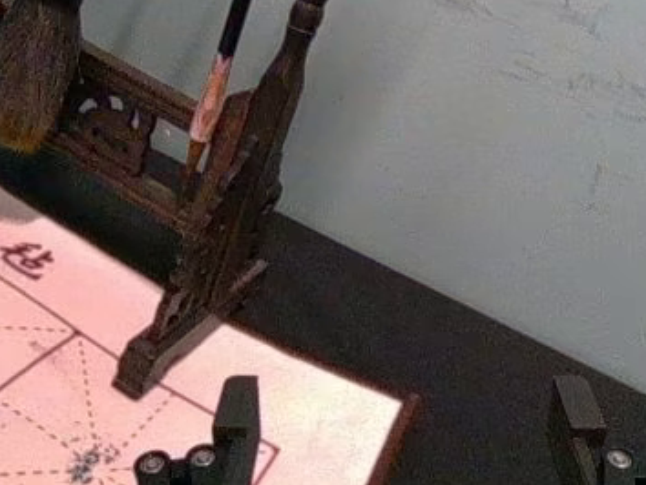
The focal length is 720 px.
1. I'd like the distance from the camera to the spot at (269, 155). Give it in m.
I'd estimate 0.289 meters.
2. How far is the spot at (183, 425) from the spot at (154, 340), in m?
About 0.036 meters.
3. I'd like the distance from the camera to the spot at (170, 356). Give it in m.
The spot at (170, 356) sits about 0.311 meters away.
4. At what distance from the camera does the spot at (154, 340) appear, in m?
That's 0.300 meters.
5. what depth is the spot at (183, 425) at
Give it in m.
The spot at (183, 425) sits about 0.301 meters away.
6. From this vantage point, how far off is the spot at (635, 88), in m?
About 0.354 meters from the camera.
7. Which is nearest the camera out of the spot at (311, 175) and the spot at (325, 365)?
Looks like the spot at (325, 365).
